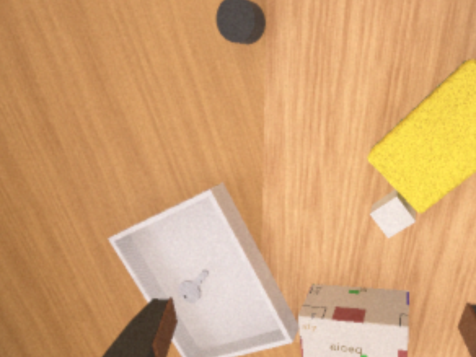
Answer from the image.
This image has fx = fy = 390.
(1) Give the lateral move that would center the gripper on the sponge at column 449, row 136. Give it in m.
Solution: Roughly 0.098 metres right.
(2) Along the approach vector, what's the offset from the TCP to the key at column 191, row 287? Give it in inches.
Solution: 8.7 inches.
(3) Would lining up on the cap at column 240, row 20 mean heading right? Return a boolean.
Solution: false
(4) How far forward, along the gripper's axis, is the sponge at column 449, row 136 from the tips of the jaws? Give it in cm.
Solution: 17.1 centimetres along the approach axis.
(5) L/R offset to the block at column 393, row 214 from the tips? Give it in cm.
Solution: About 7.1 centimetres right.
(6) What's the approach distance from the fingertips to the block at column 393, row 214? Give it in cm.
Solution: 17.4 centimetres along the approach axis.
